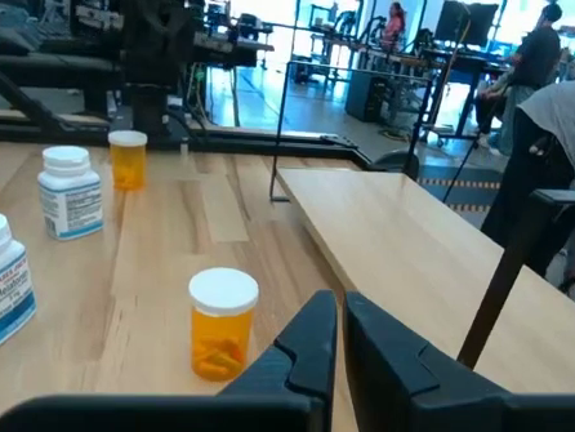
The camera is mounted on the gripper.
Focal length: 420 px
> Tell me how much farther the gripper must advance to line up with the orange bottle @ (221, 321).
13.1 centimetres
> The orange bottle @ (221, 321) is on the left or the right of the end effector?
left
